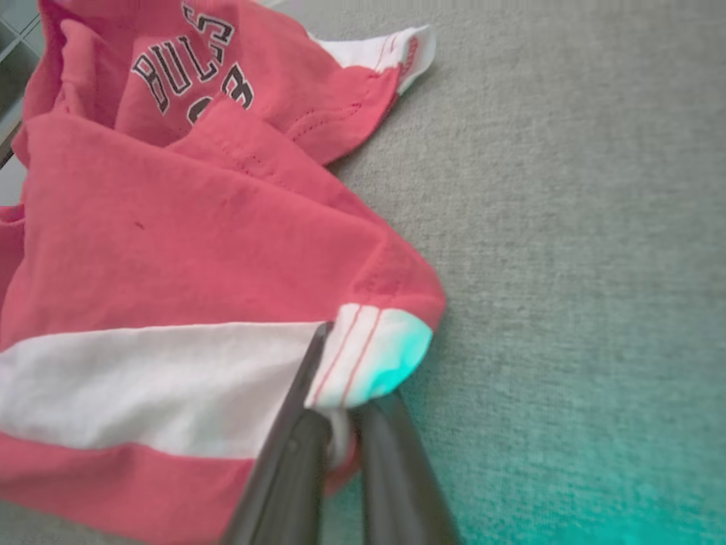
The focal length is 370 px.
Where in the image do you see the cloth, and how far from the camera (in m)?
[369, 349], 0.078 m

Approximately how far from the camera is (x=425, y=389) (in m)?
0.089

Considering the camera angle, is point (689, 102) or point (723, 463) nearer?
point (723, 463)

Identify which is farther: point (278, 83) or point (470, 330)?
point (278, 83)

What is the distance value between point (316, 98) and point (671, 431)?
134 mm

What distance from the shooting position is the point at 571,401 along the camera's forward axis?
3.04 inches

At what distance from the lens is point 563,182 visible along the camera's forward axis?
0.332ft

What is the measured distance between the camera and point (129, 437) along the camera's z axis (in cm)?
9.5

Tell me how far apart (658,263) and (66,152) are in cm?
16.9

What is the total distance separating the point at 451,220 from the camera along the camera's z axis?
0.354ft

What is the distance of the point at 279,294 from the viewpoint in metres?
0.102

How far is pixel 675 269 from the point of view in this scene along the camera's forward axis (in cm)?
8.2

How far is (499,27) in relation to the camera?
0.143 m

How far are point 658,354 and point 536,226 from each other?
39mm

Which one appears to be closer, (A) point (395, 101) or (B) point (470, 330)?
(B) point (470, 330)

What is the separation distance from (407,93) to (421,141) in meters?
0.027

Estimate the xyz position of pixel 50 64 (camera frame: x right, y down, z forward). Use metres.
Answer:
(-0.139, -0.093, 0.158)

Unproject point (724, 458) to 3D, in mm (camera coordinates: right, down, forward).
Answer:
(64, 33, 64)
